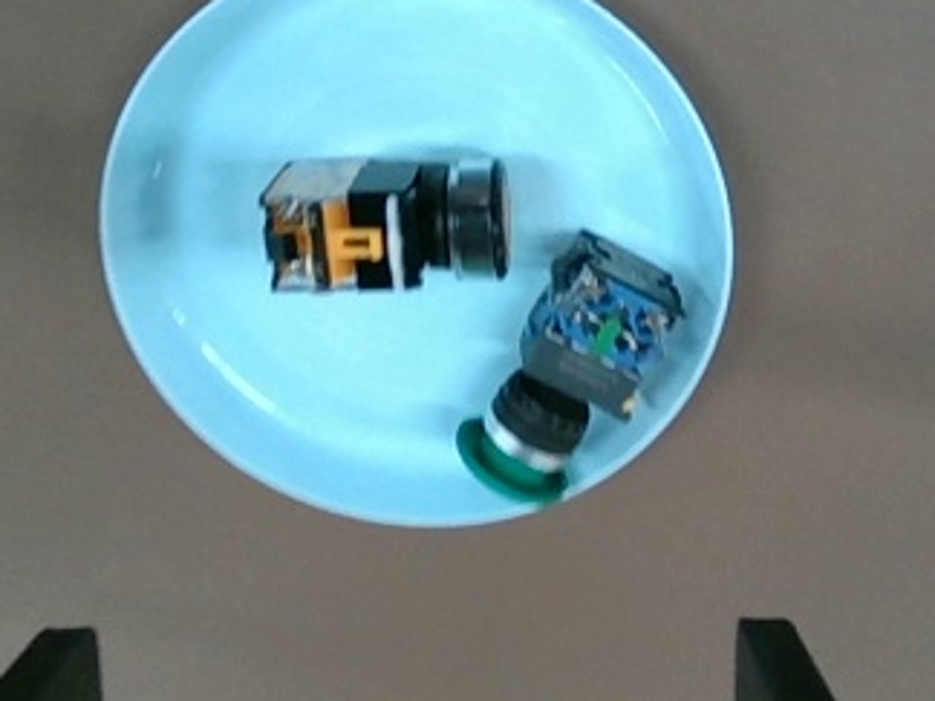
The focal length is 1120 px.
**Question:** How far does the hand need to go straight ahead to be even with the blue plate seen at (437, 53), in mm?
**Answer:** 166

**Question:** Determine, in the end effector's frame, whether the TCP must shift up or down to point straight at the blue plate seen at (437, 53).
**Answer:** up

